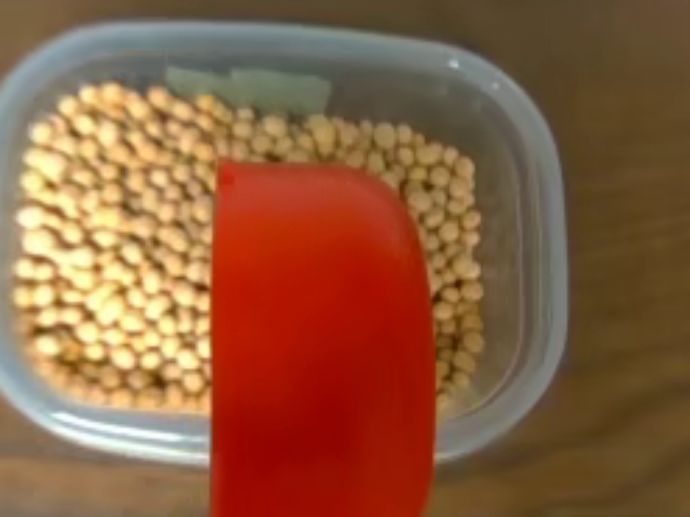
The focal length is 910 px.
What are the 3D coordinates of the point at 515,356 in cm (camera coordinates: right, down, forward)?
(4.6, 2.7, 25.7)

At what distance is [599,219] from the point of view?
13.90 inches

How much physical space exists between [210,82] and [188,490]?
13.2cm

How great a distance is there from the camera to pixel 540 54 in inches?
14.45

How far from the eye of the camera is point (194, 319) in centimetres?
25.5

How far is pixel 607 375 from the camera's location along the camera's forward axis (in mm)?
337

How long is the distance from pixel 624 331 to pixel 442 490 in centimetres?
9.0

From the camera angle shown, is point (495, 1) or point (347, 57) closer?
point (347, 57)

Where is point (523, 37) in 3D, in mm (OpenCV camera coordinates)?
(66, -84, 368)

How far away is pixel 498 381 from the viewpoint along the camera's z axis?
258 millimetres

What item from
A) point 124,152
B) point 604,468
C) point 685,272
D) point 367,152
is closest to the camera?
point 124,152

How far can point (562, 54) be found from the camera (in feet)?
1.211

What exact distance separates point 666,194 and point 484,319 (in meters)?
0.121

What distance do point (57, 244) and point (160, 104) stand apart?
0.171 feet

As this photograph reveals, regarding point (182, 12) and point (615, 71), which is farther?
point (615, 71)

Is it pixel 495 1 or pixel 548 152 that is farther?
pixel 495 1

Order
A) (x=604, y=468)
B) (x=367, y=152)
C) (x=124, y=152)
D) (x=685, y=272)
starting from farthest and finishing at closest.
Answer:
(x=685, y=272), (x=604, y=468), (x=367, y=152), (x=124, y=152)

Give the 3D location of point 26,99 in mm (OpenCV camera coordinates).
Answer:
(-88, -44, 244)

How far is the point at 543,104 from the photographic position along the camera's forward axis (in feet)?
1.186

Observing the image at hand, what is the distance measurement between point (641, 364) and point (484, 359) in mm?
94

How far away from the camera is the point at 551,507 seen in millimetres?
319

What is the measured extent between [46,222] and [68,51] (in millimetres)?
48

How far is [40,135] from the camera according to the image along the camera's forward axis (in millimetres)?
250
